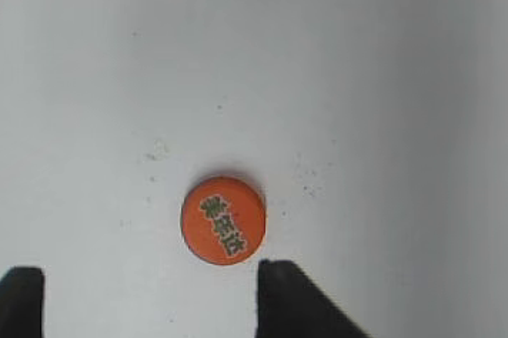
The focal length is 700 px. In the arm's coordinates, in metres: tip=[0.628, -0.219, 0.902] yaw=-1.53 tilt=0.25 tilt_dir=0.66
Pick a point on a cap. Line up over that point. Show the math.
Cap: pixel (224, 220)
Where the gripper would land: (198, 171)
Gap right in the image ≈ 0.009 m
Gap up in the image ≈ -0.015 m
Image right, in the arm's axes = (cos(yaw), sin(yaw)) = (cos(-1.53), sin(-1.53)) = (0.041, -0.999)
Image up, in the arm's axes = (-sin(yaw), cos(yaw)) = (0.999, 0.041)
Move = gap right · image right + gap up · image up = 0.009 · (0.041, -0.999) + (-0.015) · (0.999, 0.041) = (-0.015, -0.010) m
New position = tip + move = (0.628, -0.219) + (-0.015, -0.010) = (0.613, -0.229) m
Distance to move = √((-0.015)² + (-0.010)²) = 0.018 m
Lined up to begin with (within 0.02 m)? 0.018 < 0.02, so yes
